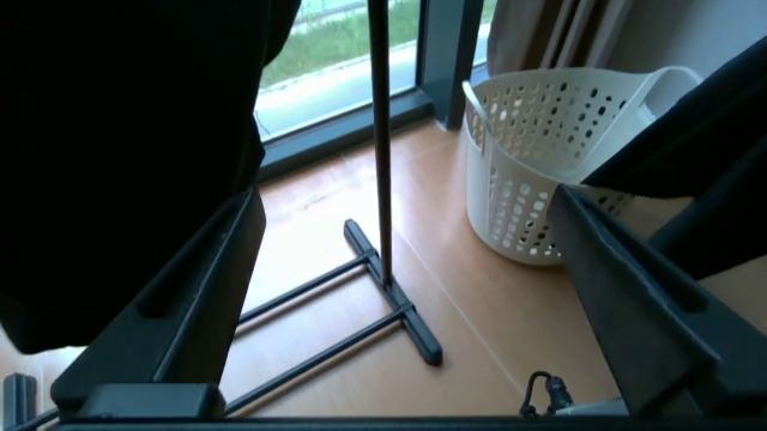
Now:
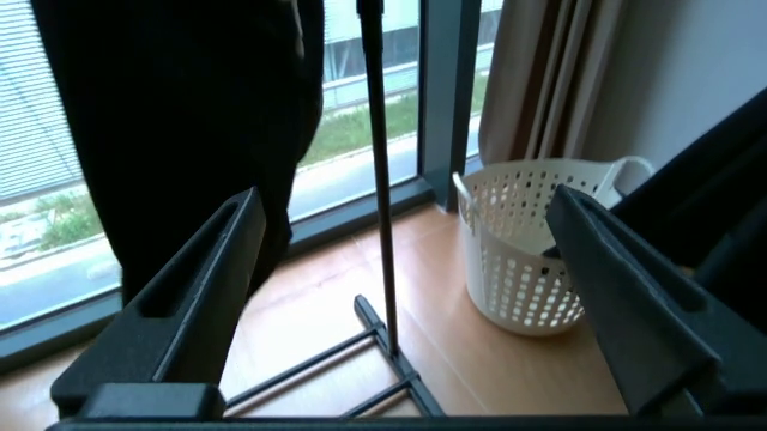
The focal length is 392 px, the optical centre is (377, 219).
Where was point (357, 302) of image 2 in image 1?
[347, 227]
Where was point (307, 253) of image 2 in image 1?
[292, 172]
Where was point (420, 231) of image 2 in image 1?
[416, 150]
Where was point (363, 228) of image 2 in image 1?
[354, 145]
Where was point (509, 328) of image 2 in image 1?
[512, 257]
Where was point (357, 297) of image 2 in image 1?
[347, 222]
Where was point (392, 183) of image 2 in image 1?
[387, 95]
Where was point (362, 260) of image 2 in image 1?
[352, 181]
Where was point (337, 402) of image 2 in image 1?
[326, 333]
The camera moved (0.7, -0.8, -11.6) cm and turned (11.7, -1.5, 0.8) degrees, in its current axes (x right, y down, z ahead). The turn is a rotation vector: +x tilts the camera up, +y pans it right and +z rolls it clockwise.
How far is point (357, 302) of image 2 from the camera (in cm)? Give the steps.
In image 1: (347, 227)
Lens distortion: small
With the camera's turn undone = (347, 227) rotated by (-11.7, 1.5, -0.8) degrees = (357, 309)
Shift in y = 309 - 302 = 7 px, too small to triangulate
Depth by eye ~ 111.3 cm
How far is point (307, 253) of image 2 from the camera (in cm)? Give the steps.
In image 1: (292, 172)
Lens distortion: small
With the camera's turn undone = (292, 172) rotated by (-11.7, 1.5, -0.8) degrees = (303, 254)
Shift in x = 303 - 307 = -4 px, too small to triangulate
Depth by eye ~ 130.8 cm
